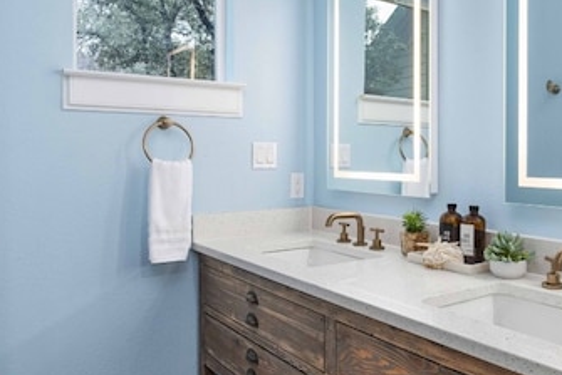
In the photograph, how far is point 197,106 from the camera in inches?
84.6

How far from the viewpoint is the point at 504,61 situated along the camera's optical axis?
1.53m

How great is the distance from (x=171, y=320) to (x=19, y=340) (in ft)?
1.58

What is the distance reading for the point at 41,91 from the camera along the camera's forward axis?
1923mm

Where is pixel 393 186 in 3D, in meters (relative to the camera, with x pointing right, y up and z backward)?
(0.40, 0.00, -1.94)

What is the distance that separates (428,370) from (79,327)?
1.33 m

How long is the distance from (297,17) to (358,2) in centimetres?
34

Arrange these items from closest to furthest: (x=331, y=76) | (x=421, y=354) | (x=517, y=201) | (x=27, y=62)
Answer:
1. (x=421, y=354)
2. (x=517, y=201)
3. (x=27, y=62)
4. (x=331, y=76)

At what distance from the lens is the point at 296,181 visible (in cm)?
239

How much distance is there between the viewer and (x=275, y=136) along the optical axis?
2.34m

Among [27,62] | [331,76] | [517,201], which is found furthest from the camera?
[331,76]

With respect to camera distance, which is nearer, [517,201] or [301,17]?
[517,201]

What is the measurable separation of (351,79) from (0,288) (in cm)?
137

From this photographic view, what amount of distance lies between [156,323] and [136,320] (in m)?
0.07

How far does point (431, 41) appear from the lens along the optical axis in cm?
177

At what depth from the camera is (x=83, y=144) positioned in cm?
199

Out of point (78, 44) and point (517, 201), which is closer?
point (517, 201)

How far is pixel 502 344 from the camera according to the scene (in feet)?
2.96

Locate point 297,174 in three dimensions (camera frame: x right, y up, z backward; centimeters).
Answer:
(8, 5, -239)

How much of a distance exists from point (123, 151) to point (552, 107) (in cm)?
141

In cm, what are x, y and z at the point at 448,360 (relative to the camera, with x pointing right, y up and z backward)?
(32, -33, -102)

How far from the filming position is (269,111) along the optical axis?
232 centimetres
